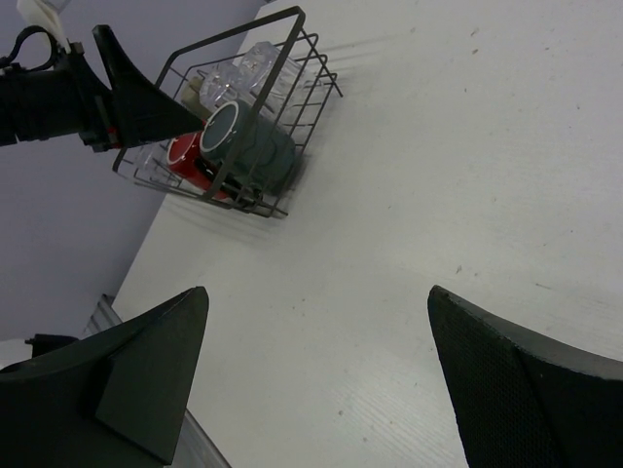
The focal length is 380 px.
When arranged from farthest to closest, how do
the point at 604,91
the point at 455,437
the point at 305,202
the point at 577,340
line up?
the point at 305,202
the point at 604,91
the point at 455,437
the point at 577,340

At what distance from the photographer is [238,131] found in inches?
16.74

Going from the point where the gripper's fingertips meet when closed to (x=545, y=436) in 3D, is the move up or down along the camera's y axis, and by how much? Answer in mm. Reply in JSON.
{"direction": "down", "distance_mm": 19}

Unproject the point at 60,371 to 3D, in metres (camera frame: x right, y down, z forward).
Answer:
(-0.045, 0.023, 0.066)

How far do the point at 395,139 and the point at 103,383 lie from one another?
0.38m

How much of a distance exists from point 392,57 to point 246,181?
9.30 inches

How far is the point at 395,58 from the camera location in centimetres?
46.3

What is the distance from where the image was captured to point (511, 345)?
8.5 centimetres

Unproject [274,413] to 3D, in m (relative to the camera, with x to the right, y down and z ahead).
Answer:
(-0.044, 0.174, 0.383)

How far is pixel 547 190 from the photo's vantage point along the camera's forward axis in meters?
0.29

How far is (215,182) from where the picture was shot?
39.8cm

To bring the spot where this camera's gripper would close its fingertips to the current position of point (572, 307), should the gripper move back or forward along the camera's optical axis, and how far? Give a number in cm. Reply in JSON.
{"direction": "forward", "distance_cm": 10.2}

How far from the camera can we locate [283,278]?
0.45 metres

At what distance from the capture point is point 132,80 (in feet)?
1.10

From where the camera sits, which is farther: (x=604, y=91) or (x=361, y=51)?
(x=361, y=51)

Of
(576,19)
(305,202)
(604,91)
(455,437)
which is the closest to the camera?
(455,437)

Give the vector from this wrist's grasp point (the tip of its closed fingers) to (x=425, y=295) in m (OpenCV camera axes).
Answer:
(0.091, 0.029, 0.174)

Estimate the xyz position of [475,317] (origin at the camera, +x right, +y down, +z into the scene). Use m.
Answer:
(0.043, 0.021, 0.105)

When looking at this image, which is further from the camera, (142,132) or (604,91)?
(142,132)

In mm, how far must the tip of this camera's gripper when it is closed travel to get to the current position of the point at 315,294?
259

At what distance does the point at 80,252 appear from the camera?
0.73m

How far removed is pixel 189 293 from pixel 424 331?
23.1 centimetres

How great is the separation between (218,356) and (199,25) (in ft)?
2.19

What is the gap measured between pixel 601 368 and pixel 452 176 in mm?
303

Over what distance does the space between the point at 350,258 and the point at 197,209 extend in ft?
1.21

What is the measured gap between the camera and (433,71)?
414 mm
